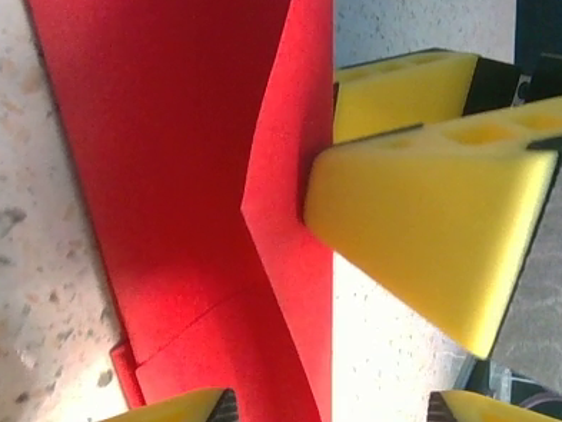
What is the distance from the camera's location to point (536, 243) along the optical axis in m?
0.083

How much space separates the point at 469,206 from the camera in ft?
0.272

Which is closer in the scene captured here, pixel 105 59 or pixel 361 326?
pixel 105 59

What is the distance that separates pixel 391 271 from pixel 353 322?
12.7 cm

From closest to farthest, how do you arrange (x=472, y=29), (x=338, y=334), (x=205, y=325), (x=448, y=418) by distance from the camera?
(x=448, y=418) → (x=205, y=325) → (x=338, y=334) → (x=472, y=29)

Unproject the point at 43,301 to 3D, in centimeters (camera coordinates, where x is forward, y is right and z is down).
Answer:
(9.4, -3.9, 1.5)

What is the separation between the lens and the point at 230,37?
0.114 m

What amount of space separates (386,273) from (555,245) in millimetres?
27

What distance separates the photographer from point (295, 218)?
4.05 inches

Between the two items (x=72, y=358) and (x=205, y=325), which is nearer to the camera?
(x=72, y=358)

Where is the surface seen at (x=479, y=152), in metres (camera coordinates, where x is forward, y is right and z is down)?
(0.084, 0.031, -0.009)

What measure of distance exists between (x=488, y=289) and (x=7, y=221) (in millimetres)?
74

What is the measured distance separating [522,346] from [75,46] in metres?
0.088

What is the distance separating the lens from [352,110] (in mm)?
145

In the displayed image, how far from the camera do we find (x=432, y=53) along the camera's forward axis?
159mm

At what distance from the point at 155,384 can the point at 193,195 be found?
0.039 metres

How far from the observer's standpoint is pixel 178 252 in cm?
11.5

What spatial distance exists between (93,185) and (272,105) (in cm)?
3.4

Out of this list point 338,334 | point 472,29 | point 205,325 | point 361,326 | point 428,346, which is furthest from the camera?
point 472,29

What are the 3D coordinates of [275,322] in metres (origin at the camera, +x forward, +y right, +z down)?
(0.127, -0.001, 0.025)

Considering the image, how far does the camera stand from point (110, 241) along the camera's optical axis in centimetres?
10.3

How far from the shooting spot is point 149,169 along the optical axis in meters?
0.107

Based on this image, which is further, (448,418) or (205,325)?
(205,325)
